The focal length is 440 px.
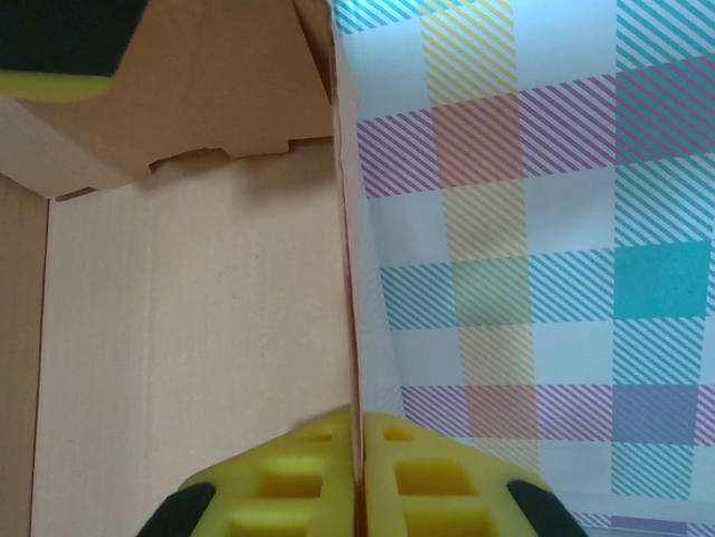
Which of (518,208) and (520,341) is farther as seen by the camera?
(520,341)

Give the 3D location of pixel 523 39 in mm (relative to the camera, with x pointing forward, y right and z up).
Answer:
(419, 165, 222)

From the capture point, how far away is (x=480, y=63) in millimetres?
435

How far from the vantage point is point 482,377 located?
1.860 ft

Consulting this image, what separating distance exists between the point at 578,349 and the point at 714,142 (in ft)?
0.83

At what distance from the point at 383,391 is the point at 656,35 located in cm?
43.7

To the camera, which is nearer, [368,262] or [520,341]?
[368,262]

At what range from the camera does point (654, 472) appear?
55.5 cm

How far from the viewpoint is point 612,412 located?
53.8 cm

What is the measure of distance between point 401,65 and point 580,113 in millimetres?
185

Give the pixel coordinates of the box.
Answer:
[191,337]

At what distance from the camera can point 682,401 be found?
51.1cm

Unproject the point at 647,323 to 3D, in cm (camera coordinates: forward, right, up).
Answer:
(48.8, 33.1, -6.0)

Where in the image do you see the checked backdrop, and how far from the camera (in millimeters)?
[536, 281], 502 millimeters

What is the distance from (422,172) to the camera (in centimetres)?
48.9

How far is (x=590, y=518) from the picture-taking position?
0.61 meters

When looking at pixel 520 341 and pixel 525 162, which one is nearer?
pixel 525 162

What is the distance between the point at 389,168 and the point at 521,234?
0.16 m

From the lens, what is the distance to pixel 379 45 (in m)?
0.45
